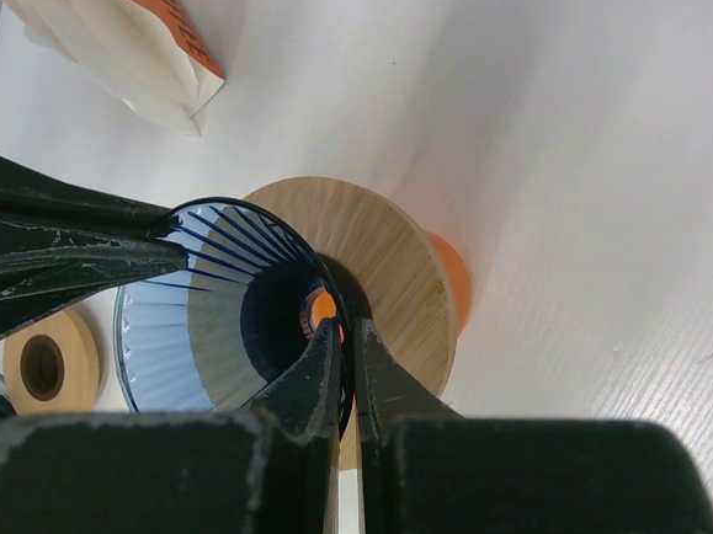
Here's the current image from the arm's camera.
Q: Is point [132, 67] further away from the camera than point [685, 278]?
1: No 2: Yes
A: 2
Q: Determine the distance from point [383, 134] to point [132, 67].
1: 191 mm 2: 70 mm 3: 116 mm
A: 1
Q: Check: point [548, 31] nearer than 100 mm to camera?
1: No 2: Yes
A: 1
Q: whats closer to the camera point [143, 458] or point [259, 48]
1: point [259, 48] 2: point [143, 458]
A: 2
Q: Give me the depth of point [383, 134].
1: 332 mm 2: 640 mm
A: 1
Q: Roughly how far is point [685, 278] from point [548, 31] in the actual scene?
1: 78 mm 2: 164 mm 3: 113 mm 4: 238 mm
A: 2
